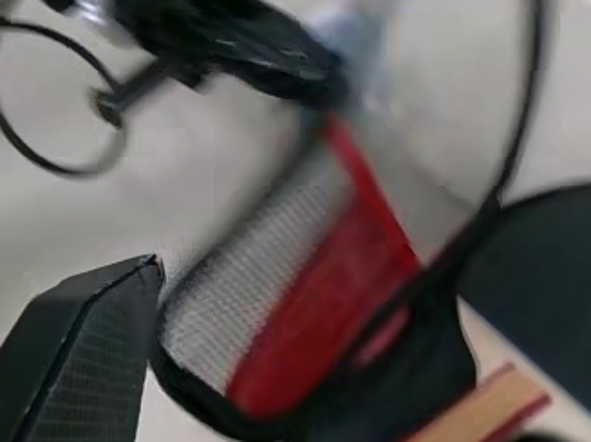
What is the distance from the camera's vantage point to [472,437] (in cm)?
30.1

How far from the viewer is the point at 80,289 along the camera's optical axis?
85 mm

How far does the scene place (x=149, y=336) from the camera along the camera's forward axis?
0.100m

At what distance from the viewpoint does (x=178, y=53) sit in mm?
293

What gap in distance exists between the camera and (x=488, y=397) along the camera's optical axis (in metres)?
0.312

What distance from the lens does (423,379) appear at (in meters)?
0.322

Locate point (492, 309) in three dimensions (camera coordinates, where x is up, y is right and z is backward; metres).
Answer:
(-0.043, 0.095, -0.340)

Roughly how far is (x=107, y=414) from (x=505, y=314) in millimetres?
285

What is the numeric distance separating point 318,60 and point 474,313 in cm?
14.5

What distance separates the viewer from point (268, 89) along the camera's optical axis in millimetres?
287

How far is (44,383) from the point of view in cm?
6.9

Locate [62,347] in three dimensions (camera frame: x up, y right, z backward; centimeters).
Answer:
(-1.3, -2.4, -7.3)

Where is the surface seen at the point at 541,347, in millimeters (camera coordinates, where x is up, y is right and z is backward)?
(-59, 114, -327)

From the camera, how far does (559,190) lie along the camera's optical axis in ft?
1.241
